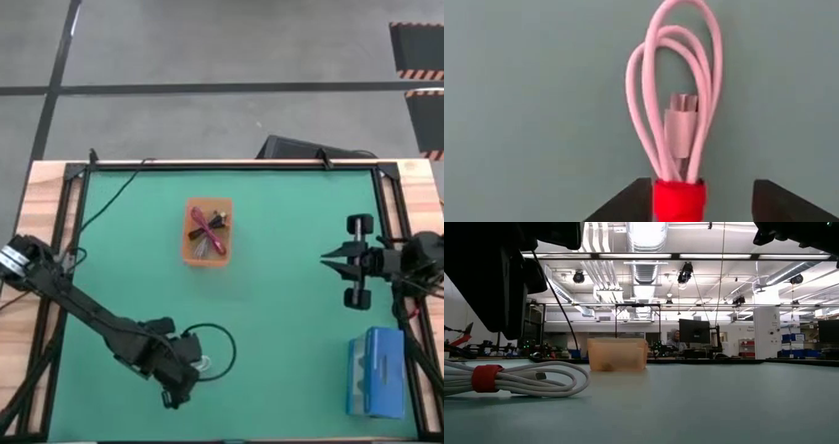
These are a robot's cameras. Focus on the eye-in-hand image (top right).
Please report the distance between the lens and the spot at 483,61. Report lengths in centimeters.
15.3 centimeters from the camera.
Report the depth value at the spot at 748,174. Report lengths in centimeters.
About 16.4 centimeters.
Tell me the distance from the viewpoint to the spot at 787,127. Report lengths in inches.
It's roughly 6.4 inches from the lens.
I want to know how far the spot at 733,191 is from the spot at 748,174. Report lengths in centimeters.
Estimated: 1.0 centimeters.
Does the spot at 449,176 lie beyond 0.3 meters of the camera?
Nope
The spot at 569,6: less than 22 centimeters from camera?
Yep
